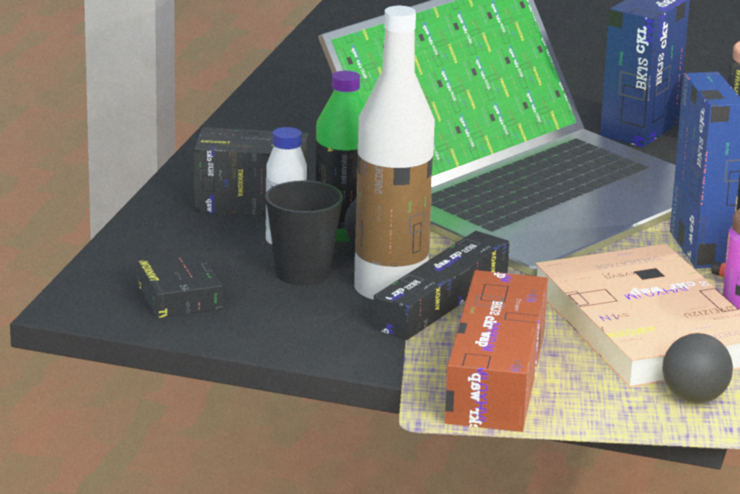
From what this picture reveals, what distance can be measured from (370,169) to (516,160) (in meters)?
0.40

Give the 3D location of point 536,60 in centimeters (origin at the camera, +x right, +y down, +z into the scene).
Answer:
(19.6, -22.0, 280.6)

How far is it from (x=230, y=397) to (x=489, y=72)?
950 mm

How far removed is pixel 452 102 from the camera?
2.71m

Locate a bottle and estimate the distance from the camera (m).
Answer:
(394, 166), 2.364 m

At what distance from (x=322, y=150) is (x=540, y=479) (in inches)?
38.20

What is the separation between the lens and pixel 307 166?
2644 millimetres

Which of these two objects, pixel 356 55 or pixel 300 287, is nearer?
pixel 300 287

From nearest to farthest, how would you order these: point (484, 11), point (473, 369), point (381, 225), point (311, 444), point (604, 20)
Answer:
point (473, 369) → point (381, 225) → point (484, 11) → point (604, 20) → point (311, 444)

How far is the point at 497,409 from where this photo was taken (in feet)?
7.19

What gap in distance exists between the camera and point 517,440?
3441mm

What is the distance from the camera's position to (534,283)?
2.34 meters

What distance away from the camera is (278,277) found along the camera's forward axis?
2471 mm

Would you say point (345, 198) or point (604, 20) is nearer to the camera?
point (345, 198)

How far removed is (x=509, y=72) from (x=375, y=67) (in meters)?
0.20

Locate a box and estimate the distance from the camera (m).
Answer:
(706, 168), 2.468 m

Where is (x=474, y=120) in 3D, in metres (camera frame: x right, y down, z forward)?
(0.120, -0.145, 2.724)

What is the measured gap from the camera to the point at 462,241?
2.47 metres

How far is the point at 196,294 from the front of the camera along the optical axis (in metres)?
2.39
